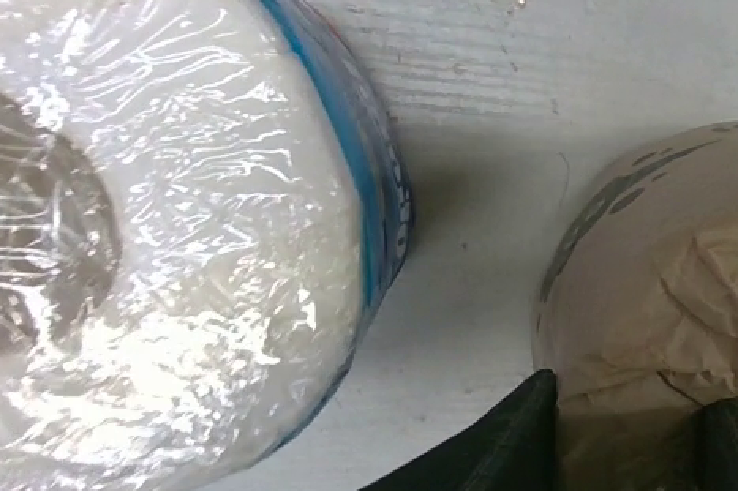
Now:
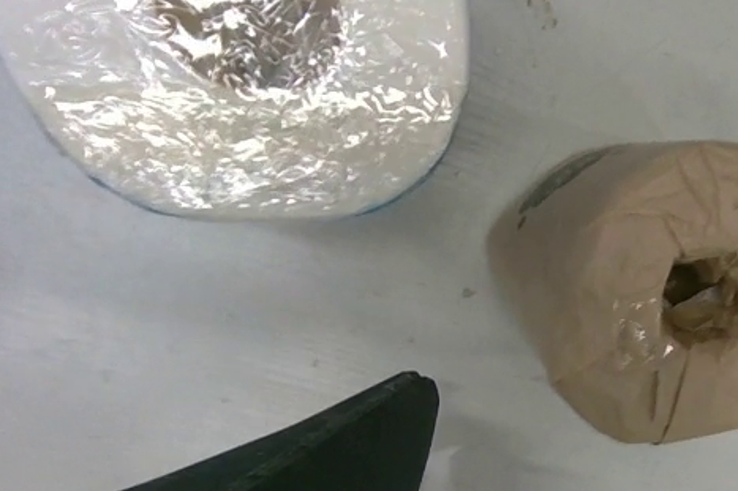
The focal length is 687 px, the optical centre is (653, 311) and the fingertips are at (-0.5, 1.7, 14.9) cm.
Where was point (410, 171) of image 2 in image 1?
[313, 369]
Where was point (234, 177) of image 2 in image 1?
[45, 484]
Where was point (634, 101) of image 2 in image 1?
[662, 67]
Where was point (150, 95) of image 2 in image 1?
out of view
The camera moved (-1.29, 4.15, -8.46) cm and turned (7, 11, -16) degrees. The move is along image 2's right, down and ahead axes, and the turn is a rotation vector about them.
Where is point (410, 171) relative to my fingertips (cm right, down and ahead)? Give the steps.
In image 1: (313, 369)
Lens distortion: small
Without the rotation = (313, 369) rotated by (-7, -11, 16) degrees = (110, 337)
Shift in x = 110 - 410 = -300 px
Pixels from centre = 110 - 653 = -543 px
Depth = (focal length · move right - pixels from centre · move ahead) / shift = (687 · (-1.29) - (-543) · (-8.46)) / (-300) = (-886.23 - 4593.78) / (-300) = -5480.01 / (-300) = 18.3 cm
Right of the camera = (x - centre x) · depth / focal length = (410 - 653) · 18.3 / 687 = -6.5 cm
Down from the camera = (y - centre y) · depth / focal length = (171 - 311) · 18.3 / 687 = -3.7 cm
Offset = (right, down, depth) - fingertips = (-6.5, -3.7, 18.3) - (-0.5, 1.7, 14.9) = (-6.0, -5.4, 3.4) cm
Is that point where the fingertips would close? no
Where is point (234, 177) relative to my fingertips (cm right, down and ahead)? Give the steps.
In image 1: (45, 484)
Lens distortion: small
Without the rotation = (45, 484) rotated by (-7, -11, 16) degrees = (-313, 382)
Shift in x = -313 - 234 = -547 px
Pixels from centre = -313 - 653 = -966 px
Depth = (focal length · move right - pixels from centre · move ahead) / shift = (687 · (-1.29) - (-966) · (-8.46)) / (-547) = (-886.23 - 8172.36) / (-547) = -9058.59 / (-547) = 16.6 cm
Right of the camera ≈ -10.3 cm
Down from the camera ≈ -3.3 cm
Offset = (right, down, depth) - fingertips = (-10.3, -3.3, 16.6) - (-0.5, 1.7, 14.9) = (-9.8, -5.0, 1.7) cm
Is that point where the fingertips would close? no
